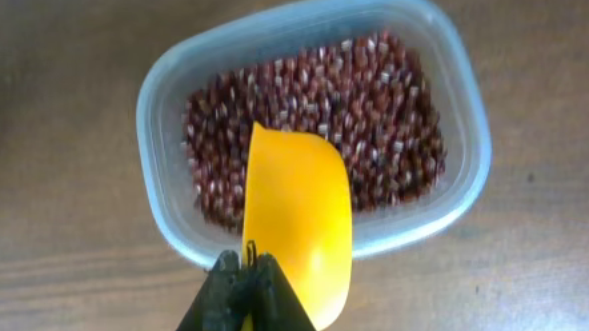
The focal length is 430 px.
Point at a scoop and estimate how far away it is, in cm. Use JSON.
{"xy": [299, 190], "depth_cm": 11.3}
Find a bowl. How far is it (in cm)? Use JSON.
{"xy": [323, 20], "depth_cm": 21.4}
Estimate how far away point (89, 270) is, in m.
0.30
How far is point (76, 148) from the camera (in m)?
0.31
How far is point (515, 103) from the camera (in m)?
0.25
